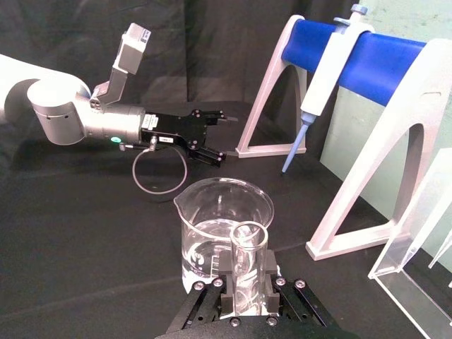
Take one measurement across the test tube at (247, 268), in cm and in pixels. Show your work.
Physical size ≈ 1.6 cm
Opposite edges: (232, 268), (264, 268)
Size in pixels = 264 - 232 = 32 px
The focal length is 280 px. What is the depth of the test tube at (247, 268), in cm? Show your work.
Distance = focal length * physical size / size in pixels = 280 * 1.6 / 32 = 14.0 cm
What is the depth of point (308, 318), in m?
0.117
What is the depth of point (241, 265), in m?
0.136
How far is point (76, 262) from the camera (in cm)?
34.1
